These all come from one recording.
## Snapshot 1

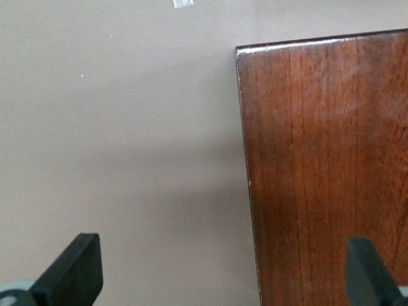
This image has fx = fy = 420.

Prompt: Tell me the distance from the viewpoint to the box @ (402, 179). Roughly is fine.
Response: 34 cm

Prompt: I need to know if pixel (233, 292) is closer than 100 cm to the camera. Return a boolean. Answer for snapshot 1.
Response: true

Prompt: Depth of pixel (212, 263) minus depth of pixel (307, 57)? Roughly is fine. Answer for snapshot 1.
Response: 27 cm

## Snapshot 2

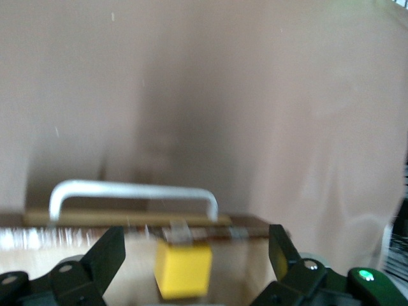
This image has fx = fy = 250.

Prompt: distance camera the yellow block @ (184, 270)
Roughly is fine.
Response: 27 cm

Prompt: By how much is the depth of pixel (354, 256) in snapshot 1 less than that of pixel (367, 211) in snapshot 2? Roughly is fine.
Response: 47 cm

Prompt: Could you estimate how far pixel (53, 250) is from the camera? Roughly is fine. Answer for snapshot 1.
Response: 60 cm

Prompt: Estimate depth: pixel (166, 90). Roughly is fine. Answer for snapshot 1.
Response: 54 cm

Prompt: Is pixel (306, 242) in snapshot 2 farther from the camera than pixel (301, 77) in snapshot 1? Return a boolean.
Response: true

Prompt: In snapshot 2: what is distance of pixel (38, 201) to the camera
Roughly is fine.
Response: 35 cm

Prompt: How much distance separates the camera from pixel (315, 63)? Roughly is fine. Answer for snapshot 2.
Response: 52 cm

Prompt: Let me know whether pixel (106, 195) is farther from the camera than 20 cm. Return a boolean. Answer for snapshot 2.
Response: true

